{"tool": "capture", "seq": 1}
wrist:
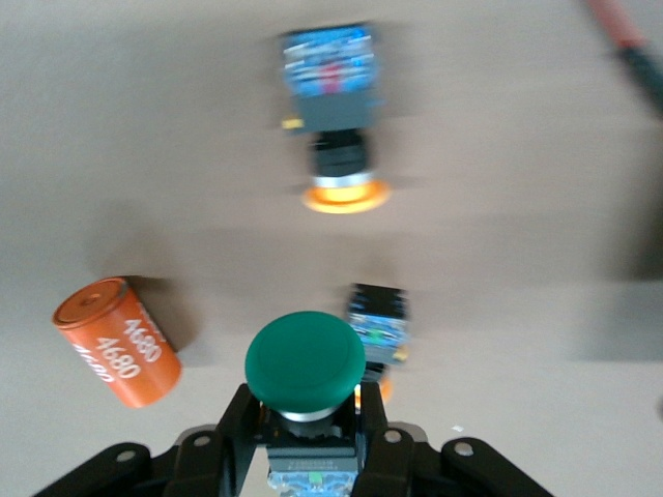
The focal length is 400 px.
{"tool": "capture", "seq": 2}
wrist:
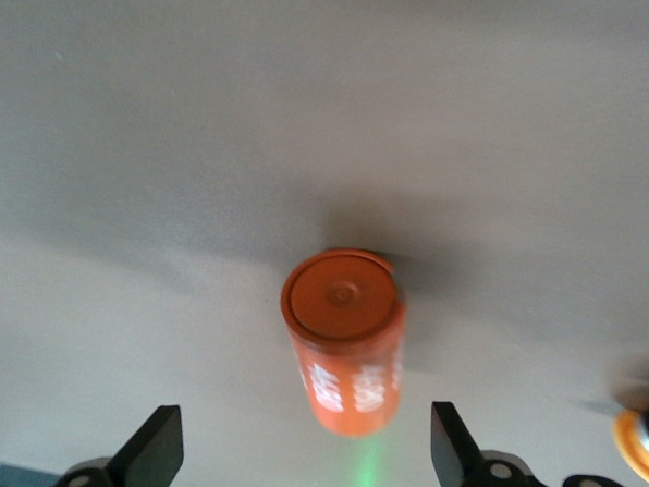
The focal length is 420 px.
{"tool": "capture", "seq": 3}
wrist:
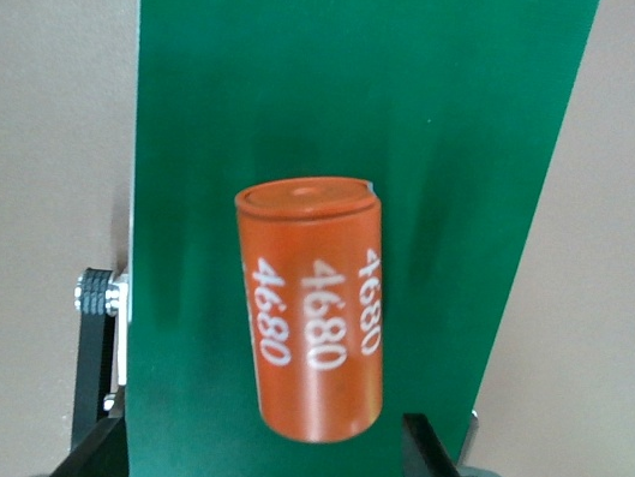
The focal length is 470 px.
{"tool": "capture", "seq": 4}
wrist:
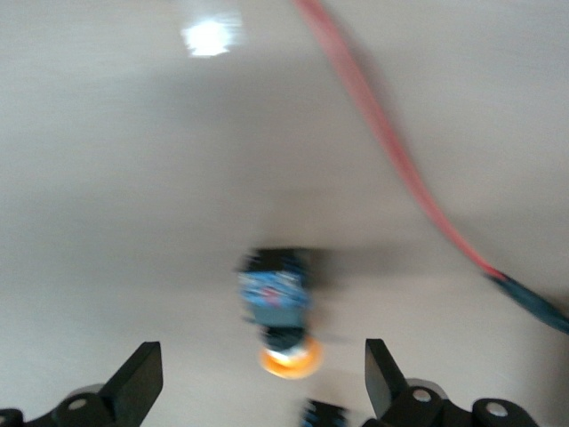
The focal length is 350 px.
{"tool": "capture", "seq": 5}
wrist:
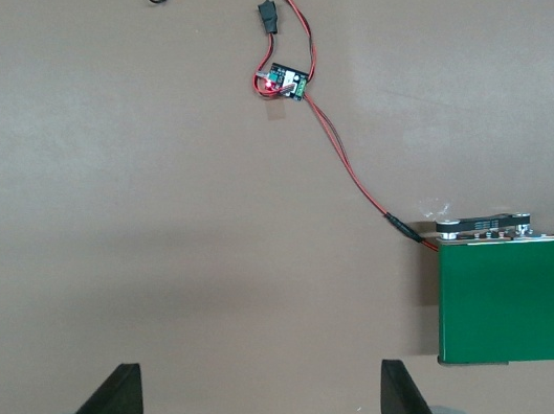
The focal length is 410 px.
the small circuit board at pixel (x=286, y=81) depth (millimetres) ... 517
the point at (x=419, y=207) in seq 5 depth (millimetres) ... 533
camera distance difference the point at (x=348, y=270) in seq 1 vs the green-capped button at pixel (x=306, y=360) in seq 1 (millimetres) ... 126
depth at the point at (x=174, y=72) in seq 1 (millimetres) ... 189
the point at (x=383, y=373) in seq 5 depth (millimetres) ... 143
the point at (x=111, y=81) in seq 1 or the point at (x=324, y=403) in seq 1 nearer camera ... point at (x=324, y=403) in seq 1
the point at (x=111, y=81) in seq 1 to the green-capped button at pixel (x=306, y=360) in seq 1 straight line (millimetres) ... 167
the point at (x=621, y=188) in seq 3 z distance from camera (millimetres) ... 267
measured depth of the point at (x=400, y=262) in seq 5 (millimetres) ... 543
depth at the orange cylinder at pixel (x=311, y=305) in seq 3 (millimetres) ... 134
